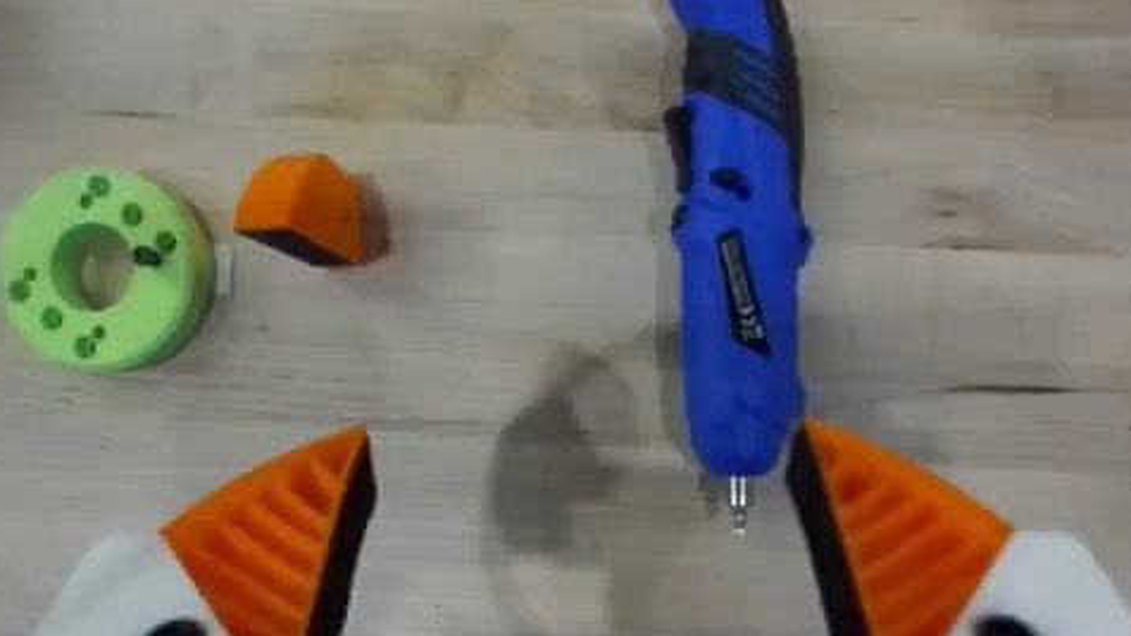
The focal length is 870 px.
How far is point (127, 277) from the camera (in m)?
0.391
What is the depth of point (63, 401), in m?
0.397
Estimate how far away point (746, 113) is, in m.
0.340
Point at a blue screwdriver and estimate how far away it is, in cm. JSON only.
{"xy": [734, 127], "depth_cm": 34.0}
